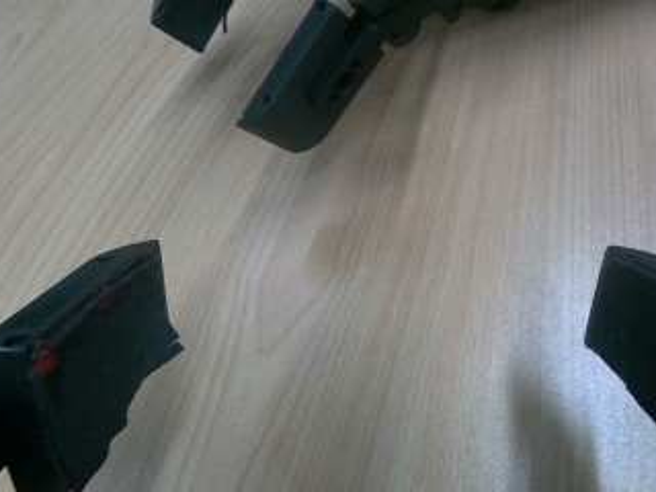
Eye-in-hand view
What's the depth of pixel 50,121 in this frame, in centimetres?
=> Roughly 21.2 centimetres.
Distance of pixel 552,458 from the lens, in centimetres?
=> It's 10.2 centimetres away.
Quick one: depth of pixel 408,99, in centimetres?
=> Somewhere near 17.8 centimetres.
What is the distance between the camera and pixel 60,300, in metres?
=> 0.067 metres.
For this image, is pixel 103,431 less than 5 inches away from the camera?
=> Yes.
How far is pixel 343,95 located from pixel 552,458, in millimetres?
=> Close to 105 millimetres.
